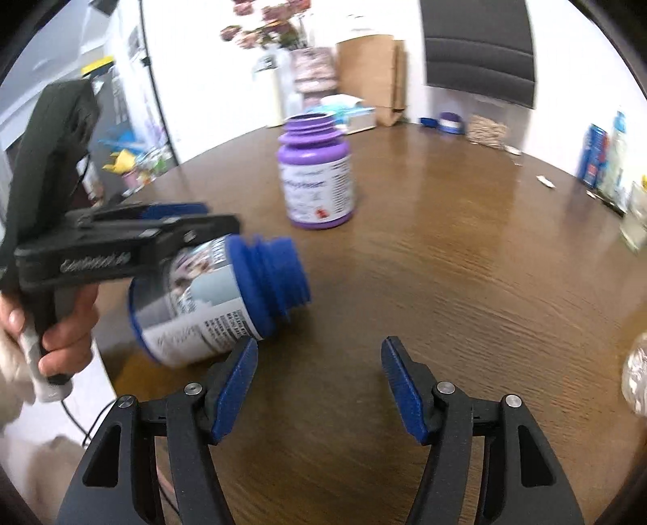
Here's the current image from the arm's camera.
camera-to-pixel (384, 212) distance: 23.9 centimeters
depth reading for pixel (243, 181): 34.4 centimeters
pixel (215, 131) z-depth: 109.2 centimeters
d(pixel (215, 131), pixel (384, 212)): 127.0 centimeters
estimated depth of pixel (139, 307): 10.1 centimeters
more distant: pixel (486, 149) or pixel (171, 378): pixel (486, 149)
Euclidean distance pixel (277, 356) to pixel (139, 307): 8.4 centimeters
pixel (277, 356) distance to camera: 14.1 centimeters
